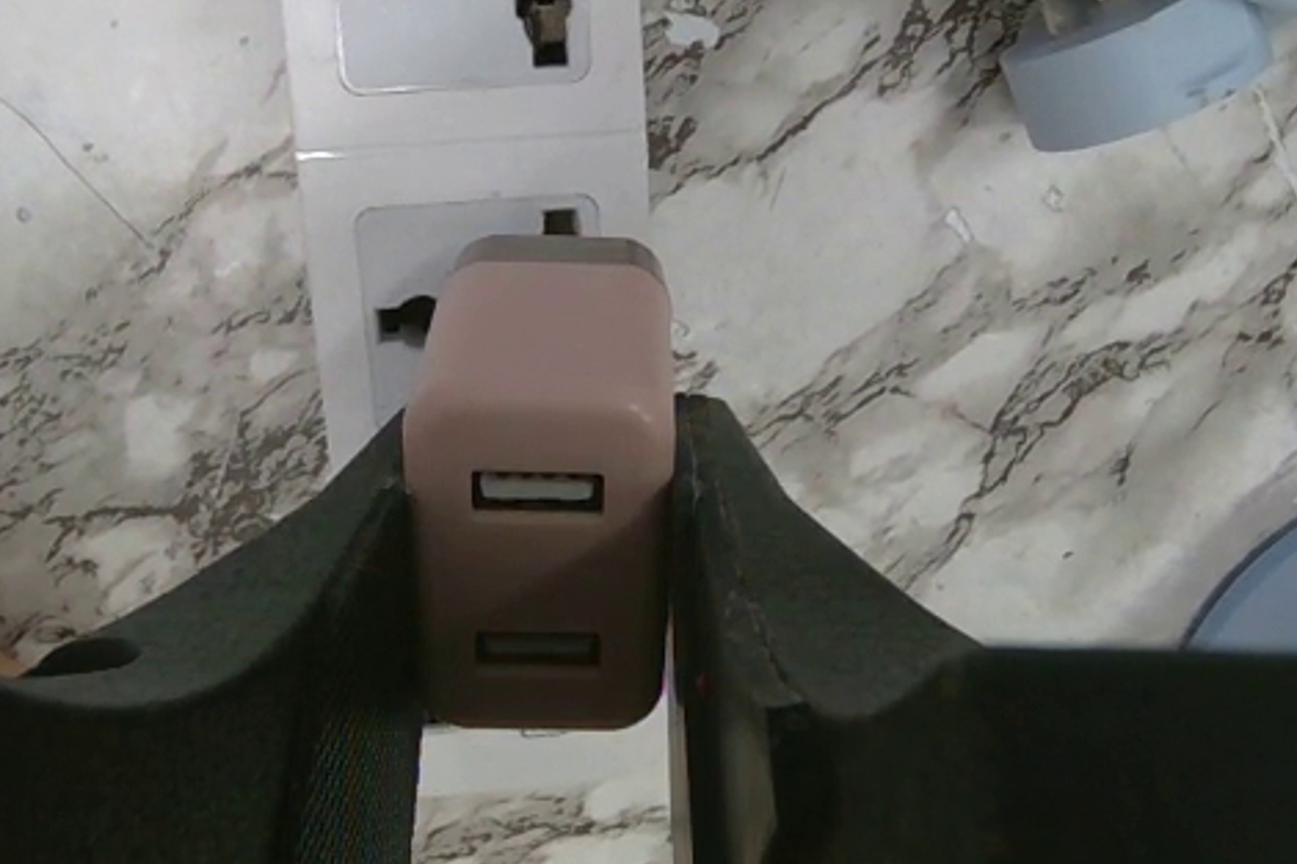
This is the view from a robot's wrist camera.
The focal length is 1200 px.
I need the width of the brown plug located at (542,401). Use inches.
0.9 in

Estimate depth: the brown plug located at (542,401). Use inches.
4.3 in

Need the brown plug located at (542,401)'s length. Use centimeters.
5.3 cm

